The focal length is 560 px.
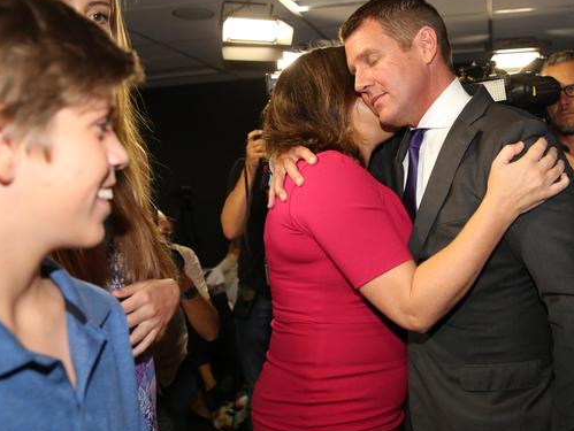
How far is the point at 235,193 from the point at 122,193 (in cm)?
145

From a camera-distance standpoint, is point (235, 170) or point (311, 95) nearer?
point (311, 95)

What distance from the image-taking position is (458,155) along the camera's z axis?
121 centimetres

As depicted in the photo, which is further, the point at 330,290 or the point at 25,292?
the point at 330,290

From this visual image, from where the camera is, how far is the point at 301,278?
51.5 inches

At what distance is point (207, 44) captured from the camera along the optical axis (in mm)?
5258

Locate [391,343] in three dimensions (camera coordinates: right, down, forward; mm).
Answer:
(254, 309, 1329)

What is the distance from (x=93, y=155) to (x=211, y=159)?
7.02 m

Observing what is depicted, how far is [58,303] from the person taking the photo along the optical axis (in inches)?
29.4

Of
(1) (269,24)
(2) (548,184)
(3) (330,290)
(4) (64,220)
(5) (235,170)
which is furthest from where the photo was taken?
(1) (269,24)

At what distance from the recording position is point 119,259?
107 cm

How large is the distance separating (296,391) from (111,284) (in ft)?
1.73

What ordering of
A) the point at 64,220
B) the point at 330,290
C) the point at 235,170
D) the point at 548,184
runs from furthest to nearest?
the point at 235,170 > the point at 330,290 > the point at 548,184 > the point at 64,220

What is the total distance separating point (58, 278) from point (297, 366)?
0.70 m

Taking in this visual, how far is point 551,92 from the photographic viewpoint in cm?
157

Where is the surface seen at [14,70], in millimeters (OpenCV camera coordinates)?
(-264, -141, 557)

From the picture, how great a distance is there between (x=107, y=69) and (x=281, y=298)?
86cm

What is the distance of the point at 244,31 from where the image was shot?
381 centimetres

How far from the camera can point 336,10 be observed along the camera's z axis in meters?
4.13

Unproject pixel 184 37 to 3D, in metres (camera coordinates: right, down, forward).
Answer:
(-0.89, -1.55, 4.92)

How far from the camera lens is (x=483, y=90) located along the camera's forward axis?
1.32 metres

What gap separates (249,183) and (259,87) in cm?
510

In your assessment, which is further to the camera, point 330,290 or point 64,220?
point 330,290
